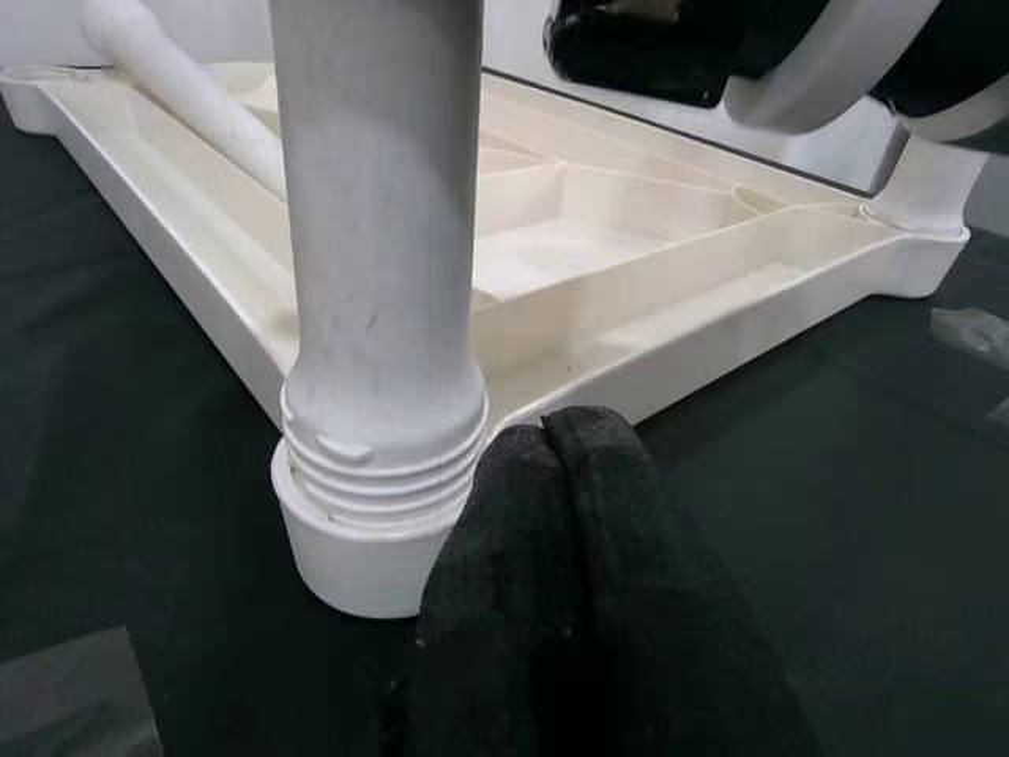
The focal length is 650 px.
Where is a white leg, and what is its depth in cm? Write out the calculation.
Position in the image: (380, 448)
Edge pixels: (298, 308), (468, 307)
Size in pixels = sqrt((468 - 298)^2 + (308 - 307)^2) = 170 px
Physical size ≈ 2.9 cm
Distance = focal length * physical size / size in pixels = 650 * 2.9 / 170 = 11.1 cm
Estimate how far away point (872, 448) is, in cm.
22.1
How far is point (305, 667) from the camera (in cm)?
12.7
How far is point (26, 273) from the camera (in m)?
0.25
